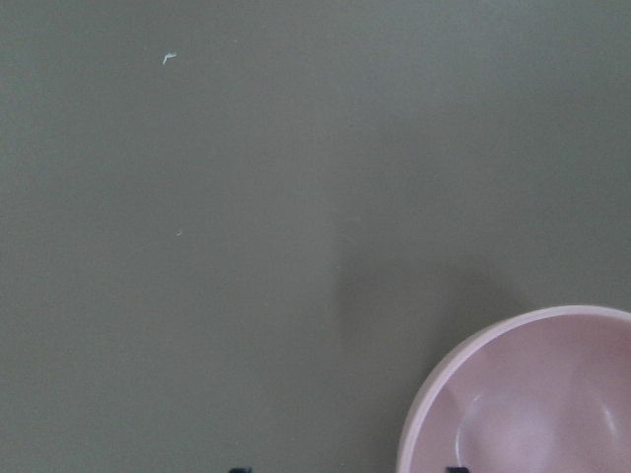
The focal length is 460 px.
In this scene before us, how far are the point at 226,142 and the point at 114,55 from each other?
2.65 inches

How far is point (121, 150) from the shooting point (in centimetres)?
21.5

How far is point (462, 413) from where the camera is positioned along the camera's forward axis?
216mm

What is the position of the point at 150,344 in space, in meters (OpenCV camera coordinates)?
(-0.076, 0.048, 0.210)

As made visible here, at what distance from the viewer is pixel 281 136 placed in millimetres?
221

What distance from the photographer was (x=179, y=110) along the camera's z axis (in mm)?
218

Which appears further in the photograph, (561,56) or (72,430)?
(561,56)

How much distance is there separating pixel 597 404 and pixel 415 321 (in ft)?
0.310

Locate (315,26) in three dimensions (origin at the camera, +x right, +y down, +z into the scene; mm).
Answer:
(0, -105, 225)

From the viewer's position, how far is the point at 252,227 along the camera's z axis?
0.217m

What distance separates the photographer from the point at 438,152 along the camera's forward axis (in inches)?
8.85

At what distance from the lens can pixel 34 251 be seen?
0.689 ft

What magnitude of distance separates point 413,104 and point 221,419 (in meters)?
0.175

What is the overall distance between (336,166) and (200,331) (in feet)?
0.331

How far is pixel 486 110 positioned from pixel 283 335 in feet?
0.487

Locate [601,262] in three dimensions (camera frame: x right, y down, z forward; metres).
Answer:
(0.141, 0.012, 0.226)

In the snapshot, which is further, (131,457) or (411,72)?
(411,72)

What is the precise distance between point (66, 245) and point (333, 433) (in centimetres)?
15.1

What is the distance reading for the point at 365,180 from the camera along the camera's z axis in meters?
0.222

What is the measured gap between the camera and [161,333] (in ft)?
0.692
